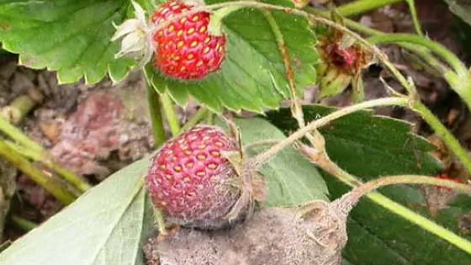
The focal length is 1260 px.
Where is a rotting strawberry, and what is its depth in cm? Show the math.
Location: (199, 180)
Opposite edges: (177, 136), (223, 226)
Size in pixels = √((223 - 177)² + (226 - 136)²) = 101 px
Physical size ≈ 2.2 cm
Distance = focal length · physical size / size in pixels = 1260 · 2.2 / 101 = 27.4 cm
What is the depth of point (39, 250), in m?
0.294
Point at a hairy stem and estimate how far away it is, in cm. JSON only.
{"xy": [419, 219], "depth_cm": 29.5}
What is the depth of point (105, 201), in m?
0.302
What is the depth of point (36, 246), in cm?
29.4
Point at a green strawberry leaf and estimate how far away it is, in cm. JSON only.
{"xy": [378, 228], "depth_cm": 33.6}
